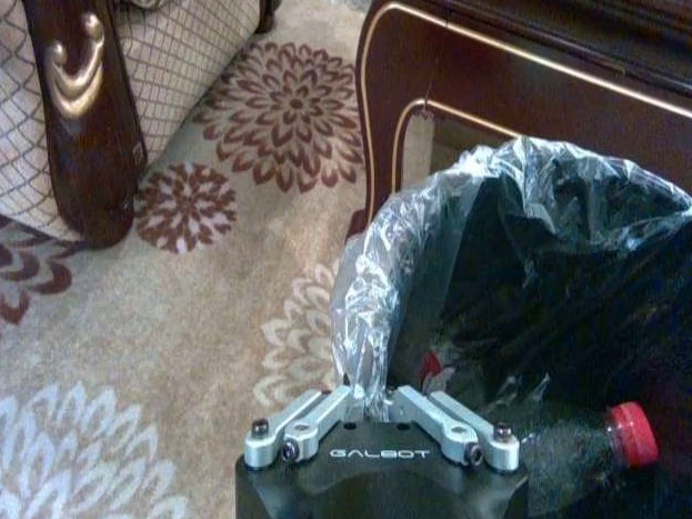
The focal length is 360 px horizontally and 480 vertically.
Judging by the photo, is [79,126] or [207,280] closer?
[79,126]

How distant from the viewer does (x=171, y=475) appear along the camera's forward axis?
0.531 metres

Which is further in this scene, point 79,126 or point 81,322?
point 81,322

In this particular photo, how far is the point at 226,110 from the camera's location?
984mm

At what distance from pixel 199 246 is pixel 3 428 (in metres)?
0.358

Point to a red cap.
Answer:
[631,433]

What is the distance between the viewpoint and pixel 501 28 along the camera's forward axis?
0.493m

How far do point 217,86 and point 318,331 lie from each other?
2.160 ft

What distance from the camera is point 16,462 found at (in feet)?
1.666

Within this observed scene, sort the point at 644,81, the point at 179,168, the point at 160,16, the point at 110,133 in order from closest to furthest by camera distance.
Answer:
the point at 644,81, the point at 110,133, the point at 160,16, the point at 179,168

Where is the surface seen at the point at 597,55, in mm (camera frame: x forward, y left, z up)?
(480, -339, 207)

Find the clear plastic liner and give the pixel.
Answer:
[434, 223]

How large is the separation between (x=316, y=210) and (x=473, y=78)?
428 mm

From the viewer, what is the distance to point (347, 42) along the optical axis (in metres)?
1.289

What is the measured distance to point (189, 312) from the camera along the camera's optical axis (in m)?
0.668

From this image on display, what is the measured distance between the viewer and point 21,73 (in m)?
0.495

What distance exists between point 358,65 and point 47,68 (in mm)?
439

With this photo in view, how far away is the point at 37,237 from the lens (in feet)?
2.267

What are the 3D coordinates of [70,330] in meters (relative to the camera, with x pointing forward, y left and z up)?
(0.613, 0.468, -0.091)
